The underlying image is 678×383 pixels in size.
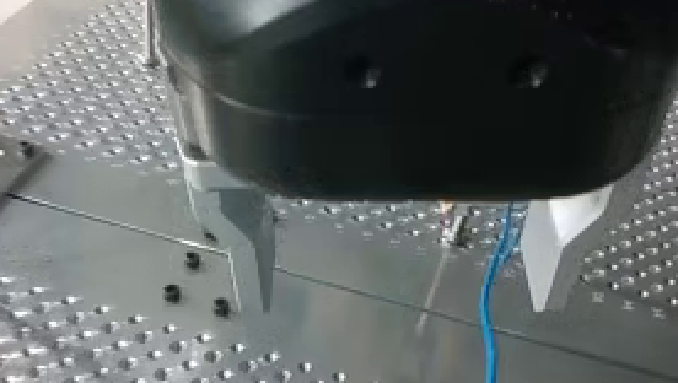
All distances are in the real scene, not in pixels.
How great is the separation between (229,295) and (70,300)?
3.54 inches

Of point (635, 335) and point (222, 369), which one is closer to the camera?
point (222, 369)

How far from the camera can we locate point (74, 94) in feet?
1.918

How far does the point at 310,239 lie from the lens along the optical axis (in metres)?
0.494

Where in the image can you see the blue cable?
(490, 362)

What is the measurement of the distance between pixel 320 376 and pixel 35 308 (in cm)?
16.3

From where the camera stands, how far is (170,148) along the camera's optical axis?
1.806 ft

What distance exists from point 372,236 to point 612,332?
0.544 feet

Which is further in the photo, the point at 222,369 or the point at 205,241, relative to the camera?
the point at 205,241

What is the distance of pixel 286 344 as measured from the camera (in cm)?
42.0

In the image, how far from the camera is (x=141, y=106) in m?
0.586

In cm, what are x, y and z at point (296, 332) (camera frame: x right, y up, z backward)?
(-2.5, -8.2, -42.8)

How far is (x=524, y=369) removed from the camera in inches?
17.03

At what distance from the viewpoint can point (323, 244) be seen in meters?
0.493

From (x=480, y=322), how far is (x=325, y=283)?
0.325 feet

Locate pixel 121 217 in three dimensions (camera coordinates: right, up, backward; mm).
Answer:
(-140, -17, -483)

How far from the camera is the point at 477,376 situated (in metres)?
0.423

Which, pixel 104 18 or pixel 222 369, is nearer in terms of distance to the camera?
pixel 222 369
